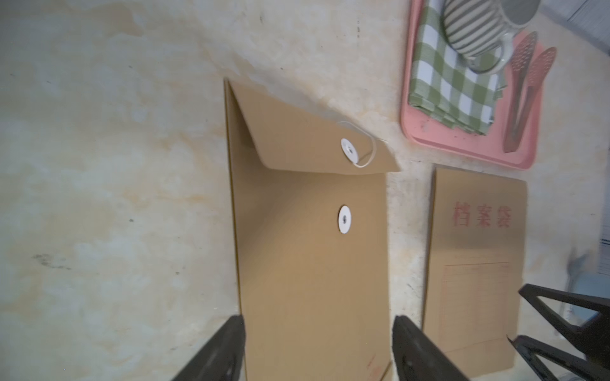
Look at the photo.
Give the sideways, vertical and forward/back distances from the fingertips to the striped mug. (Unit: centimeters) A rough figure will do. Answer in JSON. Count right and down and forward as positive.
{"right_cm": 20, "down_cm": -15, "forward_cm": 26}
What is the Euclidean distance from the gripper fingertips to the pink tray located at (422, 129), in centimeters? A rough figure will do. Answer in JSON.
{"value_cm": 31}
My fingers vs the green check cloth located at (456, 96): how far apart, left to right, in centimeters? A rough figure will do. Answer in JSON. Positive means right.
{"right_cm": 21}
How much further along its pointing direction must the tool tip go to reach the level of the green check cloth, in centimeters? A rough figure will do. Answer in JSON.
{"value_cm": 29}
